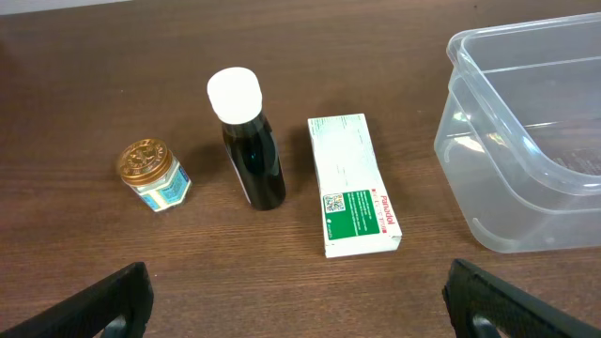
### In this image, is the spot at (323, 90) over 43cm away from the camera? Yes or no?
No.

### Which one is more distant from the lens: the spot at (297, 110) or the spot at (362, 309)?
I'd go with the spot at (297, 110).

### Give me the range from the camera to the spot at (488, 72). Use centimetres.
Close to 23.5cm.

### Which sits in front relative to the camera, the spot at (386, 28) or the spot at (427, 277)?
That would be the spot at (427, 277).

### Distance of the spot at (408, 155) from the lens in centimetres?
Somewhere near 27.2cm.

